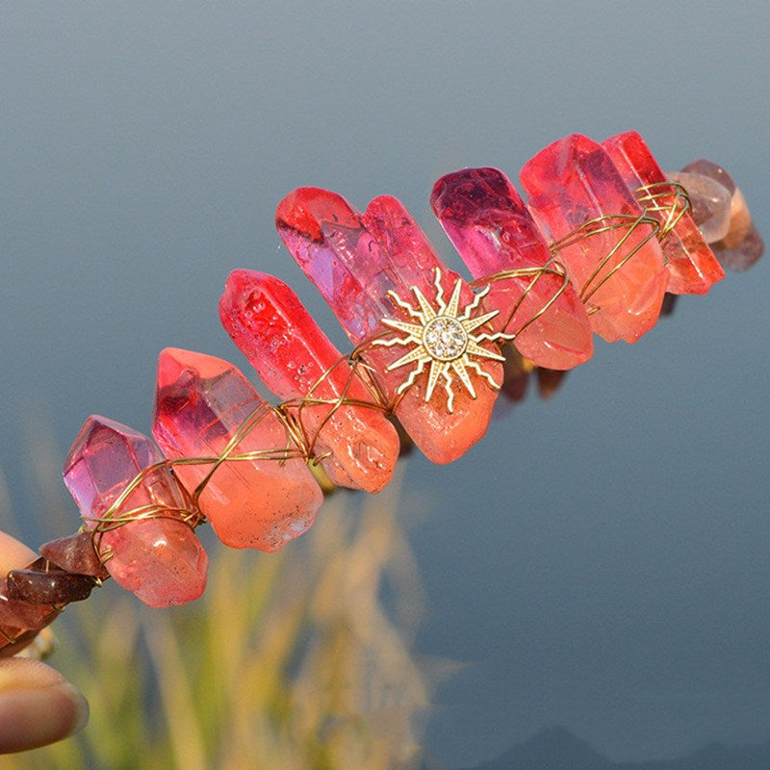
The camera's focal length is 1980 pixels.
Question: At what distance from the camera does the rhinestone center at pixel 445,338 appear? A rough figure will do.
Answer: The range from the camera to the rhinestone center at pixel 445,338 is 29 cm.

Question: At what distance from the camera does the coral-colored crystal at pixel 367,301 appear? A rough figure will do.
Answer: The range from the camera to the coral-colored crystal at pixel 367,301 is 29 cm.

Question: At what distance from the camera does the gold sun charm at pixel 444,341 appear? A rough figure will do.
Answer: The range from the camera to the gold sun charm at pixel 444,341 is 29 cm.

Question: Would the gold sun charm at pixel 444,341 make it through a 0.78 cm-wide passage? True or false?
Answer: False

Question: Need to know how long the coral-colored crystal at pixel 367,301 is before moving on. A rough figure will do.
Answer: End to end, the coral-colored crystal at pixel 367,301 spans about 4 cm.

